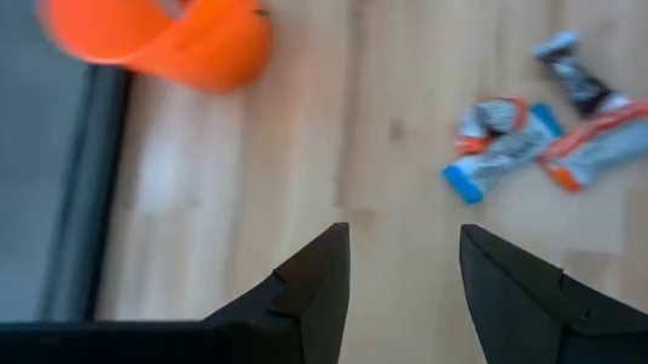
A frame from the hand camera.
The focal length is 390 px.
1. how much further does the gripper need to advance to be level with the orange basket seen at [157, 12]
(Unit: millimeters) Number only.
276
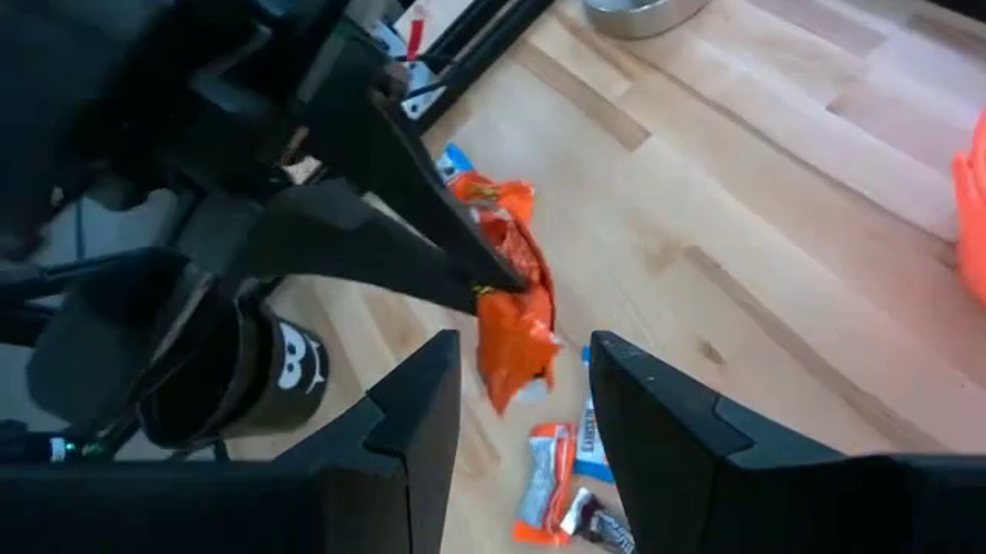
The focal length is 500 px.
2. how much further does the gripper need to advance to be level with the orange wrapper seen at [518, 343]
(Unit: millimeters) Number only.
17
